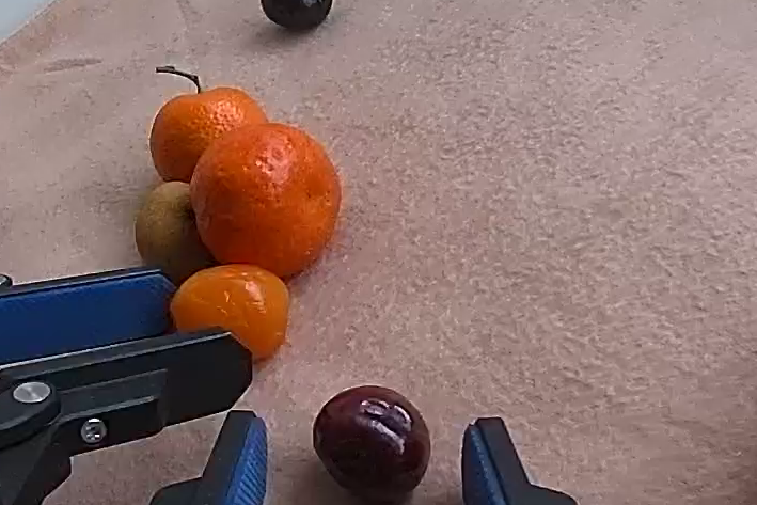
the peach blanket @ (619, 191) depth (from camera)	165 millimeters
the dark red cherry observed depth	121 millimeters
width across the dark red cherry	24 millimeters
the dark red cherry @ (371, 443) to the peach blanket straight line	97 millimeters
